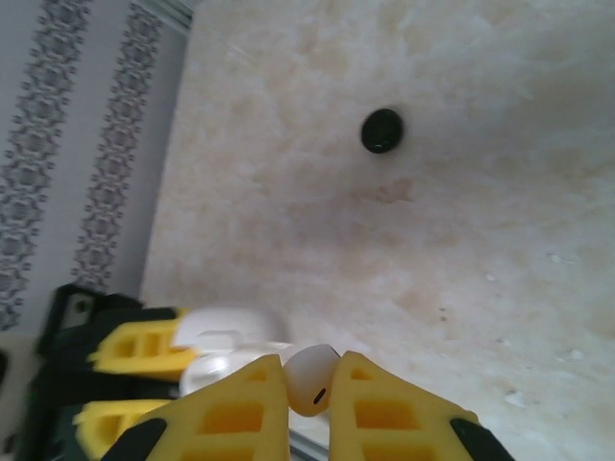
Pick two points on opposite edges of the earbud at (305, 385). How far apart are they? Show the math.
True span ≈ 1.7 cm
Opposite edges: (298, 413), (317, 344)
Span in pixels = √((317 − 298)² + (413 − 344)²) = 72 px
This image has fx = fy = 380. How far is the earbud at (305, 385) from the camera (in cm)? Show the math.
Distance = focal length × true span ÷ span in pixels = 380 × 1.7 ÷ 72 = 9.0 cm
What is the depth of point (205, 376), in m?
0.14
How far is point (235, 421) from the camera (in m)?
0.07
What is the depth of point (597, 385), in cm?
26.7
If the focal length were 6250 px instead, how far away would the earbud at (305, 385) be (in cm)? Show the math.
Distance = focal length × true span ÷ span in pixels = 6250 × 1.7 ÷ 72 = 147.6 cm
